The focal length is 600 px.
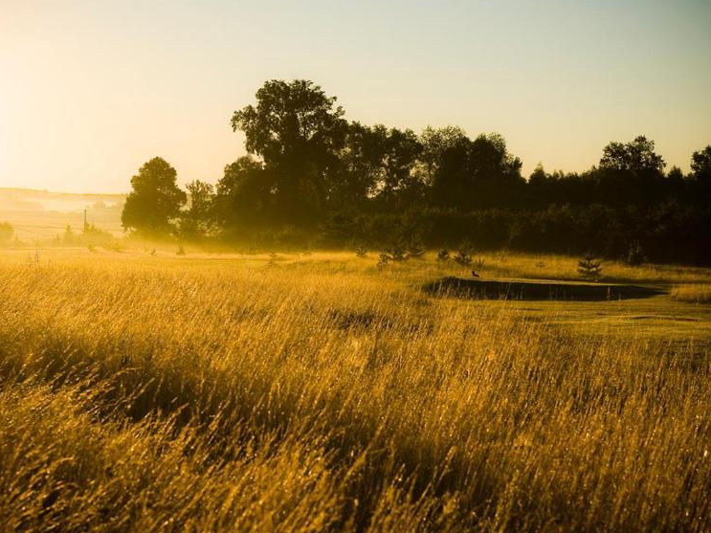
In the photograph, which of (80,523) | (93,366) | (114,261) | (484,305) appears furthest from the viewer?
(114,261)

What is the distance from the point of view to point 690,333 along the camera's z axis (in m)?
11.9

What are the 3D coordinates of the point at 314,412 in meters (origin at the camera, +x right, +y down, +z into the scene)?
(-0.39, 1.36, 5.56)

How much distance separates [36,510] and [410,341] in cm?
752

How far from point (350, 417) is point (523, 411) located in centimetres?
190

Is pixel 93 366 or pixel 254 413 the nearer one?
pixel 254 413

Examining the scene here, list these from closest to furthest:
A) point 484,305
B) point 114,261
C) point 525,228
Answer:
point 484,305 → point 114,261 → point 525,228

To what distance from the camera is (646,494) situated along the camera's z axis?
430 cm

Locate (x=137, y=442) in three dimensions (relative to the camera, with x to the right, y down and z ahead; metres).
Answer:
(-1.53, 1.24, 4.12)

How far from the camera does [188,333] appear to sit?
7.84 m

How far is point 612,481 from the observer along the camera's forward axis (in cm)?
448

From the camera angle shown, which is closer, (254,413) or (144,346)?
(254,413)

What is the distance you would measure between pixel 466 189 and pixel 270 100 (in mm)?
20232

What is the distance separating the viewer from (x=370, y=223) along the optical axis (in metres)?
39.1

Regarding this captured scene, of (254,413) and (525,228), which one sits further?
(525,228)

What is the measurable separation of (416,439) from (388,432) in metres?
0.27

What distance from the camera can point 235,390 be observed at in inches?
245

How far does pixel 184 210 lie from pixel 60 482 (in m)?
49.0

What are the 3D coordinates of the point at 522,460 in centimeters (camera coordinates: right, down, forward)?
(129, 151, 469)

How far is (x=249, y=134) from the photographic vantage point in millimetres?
50849

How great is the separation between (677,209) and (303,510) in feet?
118

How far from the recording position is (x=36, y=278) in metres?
14.3

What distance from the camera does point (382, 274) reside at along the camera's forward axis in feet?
71.6
